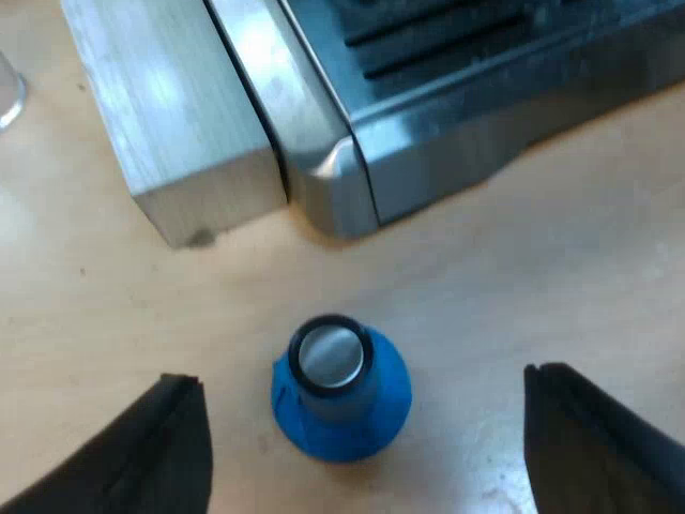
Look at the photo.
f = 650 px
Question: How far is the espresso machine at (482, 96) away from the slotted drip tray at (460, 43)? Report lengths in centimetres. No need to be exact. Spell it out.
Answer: two centimetres

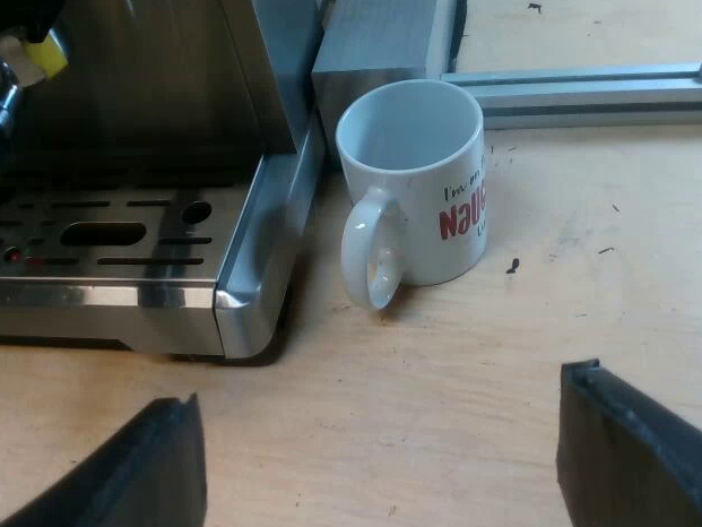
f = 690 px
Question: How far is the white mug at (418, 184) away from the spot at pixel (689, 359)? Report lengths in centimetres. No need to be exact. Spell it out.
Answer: seventeen centimetres

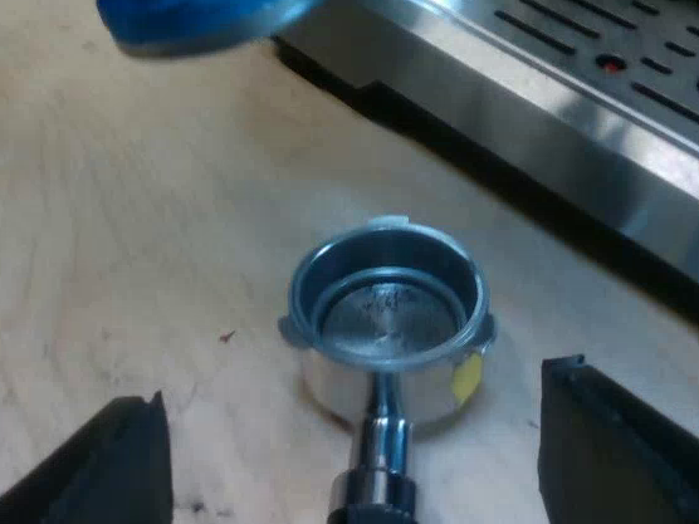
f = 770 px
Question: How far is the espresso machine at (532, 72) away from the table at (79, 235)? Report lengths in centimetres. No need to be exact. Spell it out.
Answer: eighteen centimetres

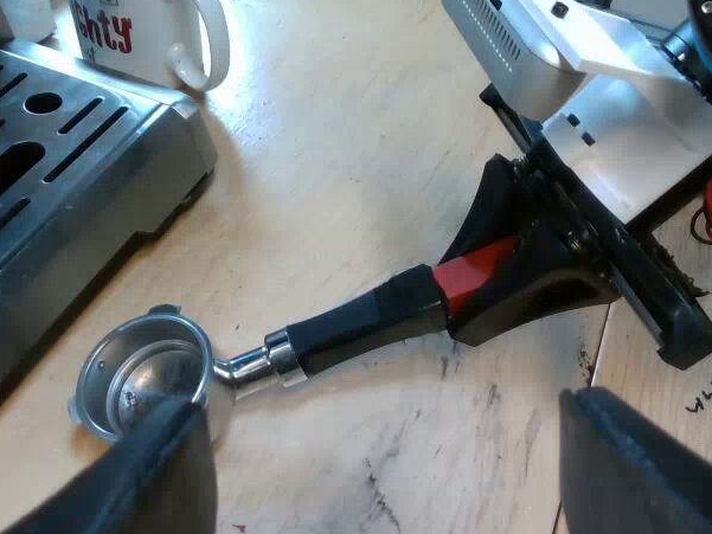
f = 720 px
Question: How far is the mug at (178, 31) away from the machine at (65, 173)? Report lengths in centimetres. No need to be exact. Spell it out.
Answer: sixteen centimetres

